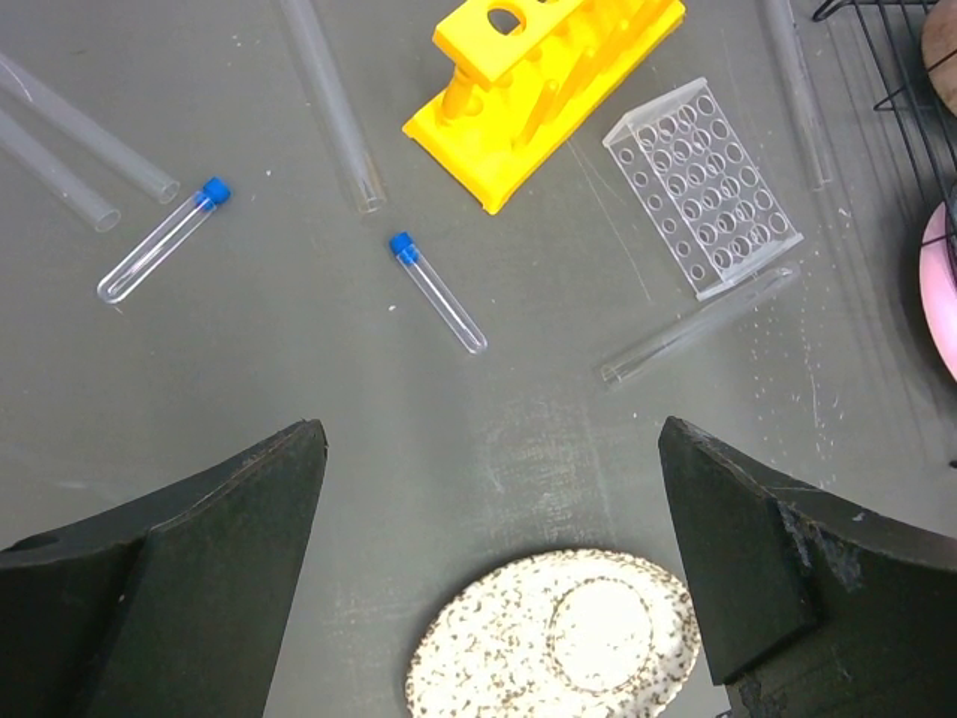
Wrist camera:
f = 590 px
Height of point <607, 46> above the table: 1 in
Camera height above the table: 13 in
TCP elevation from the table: 8 in
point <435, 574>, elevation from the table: 0 in
